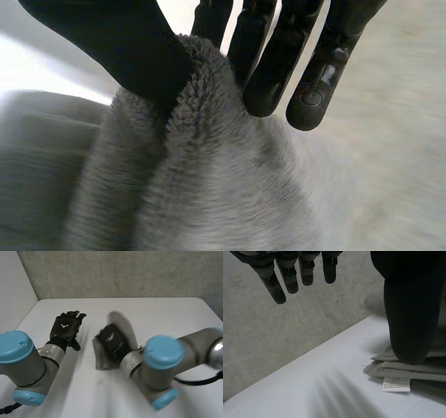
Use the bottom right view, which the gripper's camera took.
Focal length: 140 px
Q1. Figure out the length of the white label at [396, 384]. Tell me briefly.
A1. I'd say 0.043 meters.

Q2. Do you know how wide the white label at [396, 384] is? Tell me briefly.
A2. I'd say 0.022 meters.

